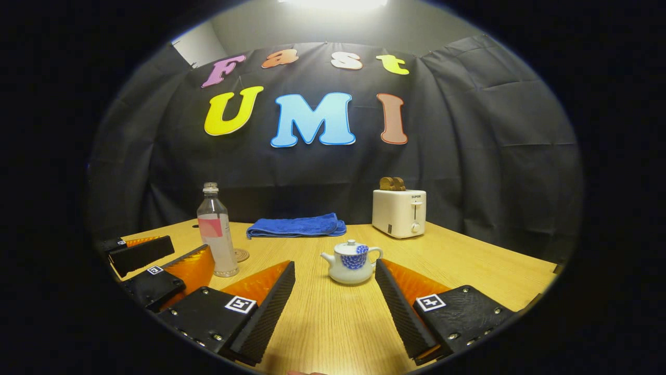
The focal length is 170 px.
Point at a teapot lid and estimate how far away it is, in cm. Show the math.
Pixel: (347, 248)
Opposite edges: (334, 247), (368, 247)
Size in pixels = 368 - 334 = 34 px
Physical size ~ 5.7 cm
Depth = focal length * physical size / size in pixels = 170 * 5.7 / 34 = 28.5 cm
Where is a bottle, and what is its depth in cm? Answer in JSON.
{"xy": [211, 212], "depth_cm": 23.9}
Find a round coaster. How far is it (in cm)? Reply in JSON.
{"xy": [241, 254], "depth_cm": 34.5}
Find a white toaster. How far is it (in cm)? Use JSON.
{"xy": [398, 206], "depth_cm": 46.6}
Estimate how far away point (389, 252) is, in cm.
38.7
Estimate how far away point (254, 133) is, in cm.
62.7
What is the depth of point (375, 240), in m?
0.484
